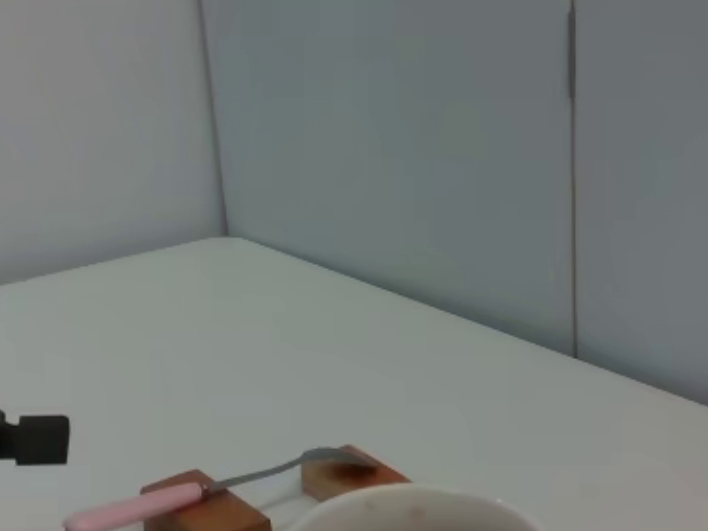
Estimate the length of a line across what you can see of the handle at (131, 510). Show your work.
Physical span ≈ 5.9 cm
Edge pixels: (65, 530), (203, 490)
Span in the image = √((203 − 65)² + (530 − 490)²) = 144 px
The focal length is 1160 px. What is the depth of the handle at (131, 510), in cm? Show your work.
Distance from the camera = focal length × physical span / span in the image = 1160 × 5.9 / 144 = 47.5 cm
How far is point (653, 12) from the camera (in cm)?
58.3
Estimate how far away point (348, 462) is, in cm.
52.8
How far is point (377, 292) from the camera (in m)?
0.839
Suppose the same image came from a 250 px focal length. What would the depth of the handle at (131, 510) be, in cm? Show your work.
Distance from the camera = focal length × physical span / span in the image = 250 × 5.9 / 144 = 10.2 cm
